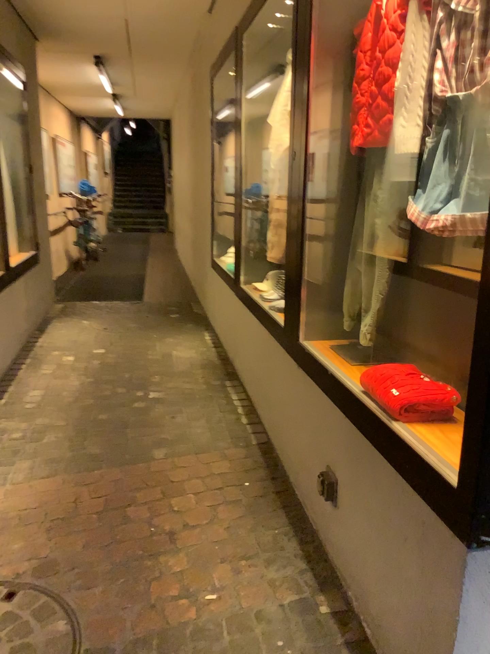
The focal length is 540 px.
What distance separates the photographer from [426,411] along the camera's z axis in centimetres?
143

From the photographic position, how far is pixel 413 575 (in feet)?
4.15

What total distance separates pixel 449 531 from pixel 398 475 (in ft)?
0.73

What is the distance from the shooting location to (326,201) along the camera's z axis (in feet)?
6.79

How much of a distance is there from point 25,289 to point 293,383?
300cm

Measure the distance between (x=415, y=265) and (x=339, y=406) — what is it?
1.68 feet

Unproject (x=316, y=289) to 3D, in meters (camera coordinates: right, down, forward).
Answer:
(0.29, -0.12, 2.16)

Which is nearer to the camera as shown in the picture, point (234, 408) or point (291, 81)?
point (291, 81)

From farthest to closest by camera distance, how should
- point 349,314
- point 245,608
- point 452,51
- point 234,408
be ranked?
point 234,408 > point 349,314 > point 245,608 > point 452,51

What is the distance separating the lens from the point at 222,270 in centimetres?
397

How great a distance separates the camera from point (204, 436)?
110 inches

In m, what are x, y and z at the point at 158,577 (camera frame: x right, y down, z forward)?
(-0.28, 0.85, 1.80)

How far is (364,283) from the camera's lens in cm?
186

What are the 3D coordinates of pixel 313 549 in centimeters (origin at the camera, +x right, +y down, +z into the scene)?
(25, 82, 195)

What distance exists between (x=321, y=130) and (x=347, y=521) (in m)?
1.37

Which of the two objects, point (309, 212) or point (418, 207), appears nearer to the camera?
point (418, 207)

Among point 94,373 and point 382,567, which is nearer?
point 382,567

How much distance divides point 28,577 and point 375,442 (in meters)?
1.23

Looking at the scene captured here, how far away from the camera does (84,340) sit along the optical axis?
14.4 ft

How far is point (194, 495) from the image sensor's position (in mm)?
2270

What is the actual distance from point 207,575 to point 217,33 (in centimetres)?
388

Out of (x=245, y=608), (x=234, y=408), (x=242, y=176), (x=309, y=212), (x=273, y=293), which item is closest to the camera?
(x=245, y=608)

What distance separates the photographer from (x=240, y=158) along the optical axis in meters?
3.47
